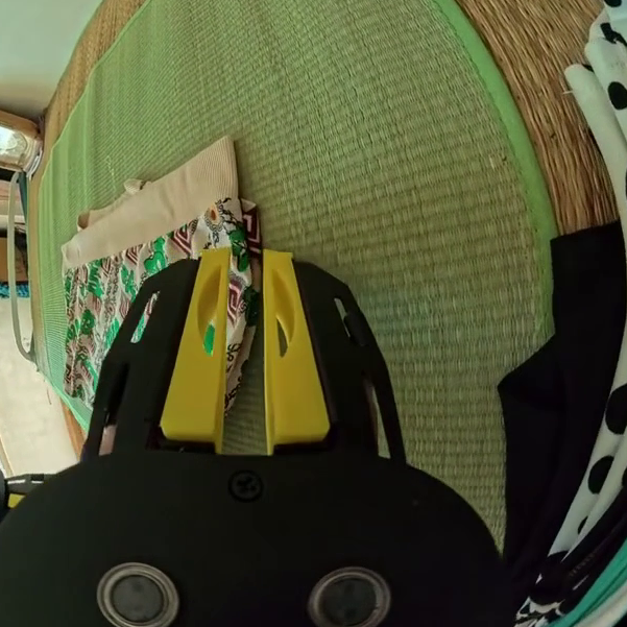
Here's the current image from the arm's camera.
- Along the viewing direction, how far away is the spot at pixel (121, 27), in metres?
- 0.248 metres or so.
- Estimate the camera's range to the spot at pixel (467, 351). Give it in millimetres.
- Maybe 132 millimetres.
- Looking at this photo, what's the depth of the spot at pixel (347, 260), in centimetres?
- Close to 15.6 centimetres.
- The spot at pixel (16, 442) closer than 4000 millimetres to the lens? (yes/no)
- Yes.
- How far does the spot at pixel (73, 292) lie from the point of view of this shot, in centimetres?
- 39.2 centimetres.
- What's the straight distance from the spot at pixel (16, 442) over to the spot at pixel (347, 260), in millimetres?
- I'd say 3726 millimetres.
